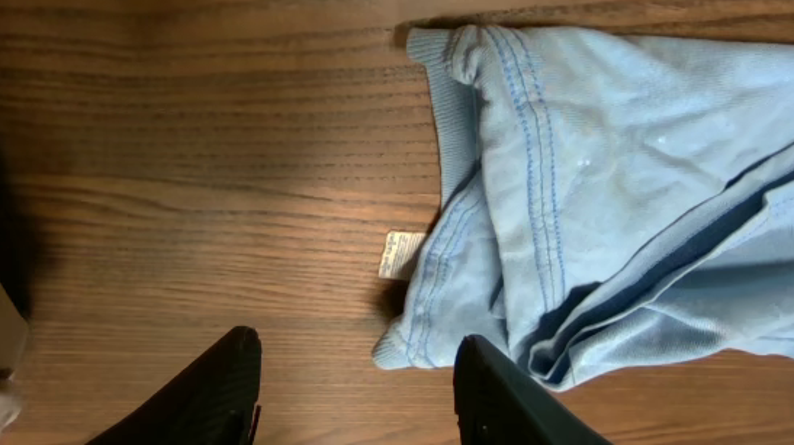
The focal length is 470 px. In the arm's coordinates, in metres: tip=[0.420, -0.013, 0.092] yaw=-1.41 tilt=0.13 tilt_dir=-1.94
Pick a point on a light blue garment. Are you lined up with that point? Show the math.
Light blue garment: pixel (623, 251)
Going straight down, the gripper lands at: (331, 146)
Offset right in the image ~ 0.134 m
Offset up in the image ~ -0.057 m
Image right, in the arm's axes = (cos(yaw), sin(yaw)) = (cos(-1.41), sin(-1.41)) = (0.160, -0.987)
Image up, in the arm's axes = (-sin(yaw), cos(yaw)) = (0.987, 0.160)
Move = offset right * image right + offset up * image up = 0.134 * (0.160, -0.987) + (-0.057) * (0.987, 0.160) = (-0.035, -0.141) m
Target = tip + move = (0.420, -0.013) + (-0.035, -0.141) = (0.385, -0.154) m
Distance to move = sqrt((-0.035)**2 + (-0.141)**2) = 0.145 m
Lined up (within 0.02 m)? 0.145 >= 0.02, so no
